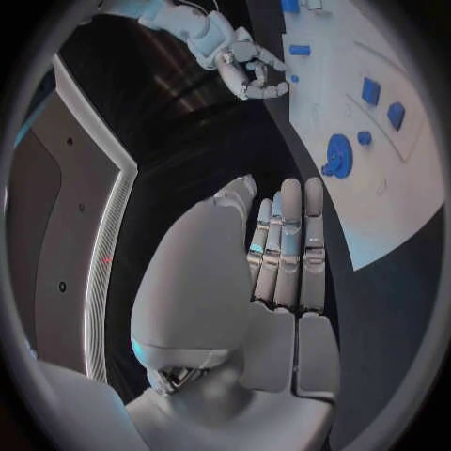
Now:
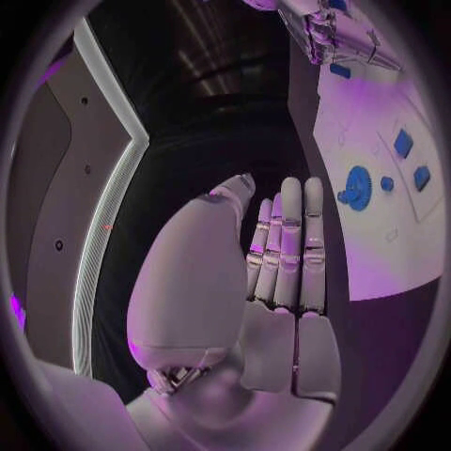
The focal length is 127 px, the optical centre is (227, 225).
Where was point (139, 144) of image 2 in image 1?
[128, 173]
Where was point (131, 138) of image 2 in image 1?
[119, 169]
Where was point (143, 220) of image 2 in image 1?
[141, 246]
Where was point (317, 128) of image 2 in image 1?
[291, 114]
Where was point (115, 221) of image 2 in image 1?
[114, 251]
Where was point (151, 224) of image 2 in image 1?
[149, 248]
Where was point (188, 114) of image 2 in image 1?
[171, 134]
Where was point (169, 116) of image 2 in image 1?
[154, 140]
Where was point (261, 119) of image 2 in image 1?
[242, 123]
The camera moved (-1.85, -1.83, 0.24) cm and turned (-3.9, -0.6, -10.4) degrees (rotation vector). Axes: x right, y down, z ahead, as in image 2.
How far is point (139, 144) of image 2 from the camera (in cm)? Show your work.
Match in image 1: (128, 173)
Lens distortion: too large to triangulate
Depth: about 134.1 cm
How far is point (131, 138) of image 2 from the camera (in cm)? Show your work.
Match in image 1: (119, 169)
Lens distortion: too large to triangulate
Depth: about 124.5 cm
